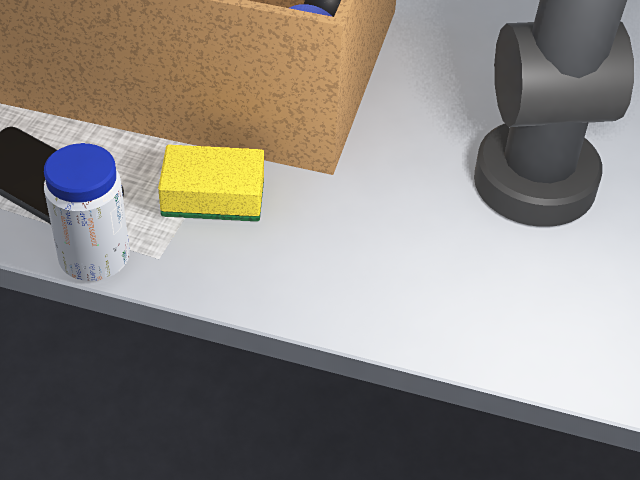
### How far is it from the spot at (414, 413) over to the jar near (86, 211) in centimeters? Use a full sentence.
The segment joining the spot at (414, 413) and the jar near (86, 211) has a length of 107.6 centimeters.

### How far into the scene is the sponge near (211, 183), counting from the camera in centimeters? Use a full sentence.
The sponge near (211, 183) lies at roughly 100.4 centimeters from the camera.

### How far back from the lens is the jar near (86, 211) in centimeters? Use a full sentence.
The distance from the camera to the jar near (86, 211) is 90.5 centimeters.

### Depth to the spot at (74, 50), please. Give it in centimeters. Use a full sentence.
The camera sees the spot at (74, 50) at a depth of 104.2 centimeters.

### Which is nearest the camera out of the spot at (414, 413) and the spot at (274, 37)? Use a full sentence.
Looking at the spot at (414, 413) and the spot at (274, 37), what sits nearer the lens is the spot at (274, 37).

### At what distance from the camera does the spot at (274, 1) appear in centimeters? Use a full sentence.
The estimated depth of the spot at (274, 1) from the camera is 123.8 centimeters.

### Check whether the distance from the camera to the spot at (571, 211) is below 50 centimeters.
No.

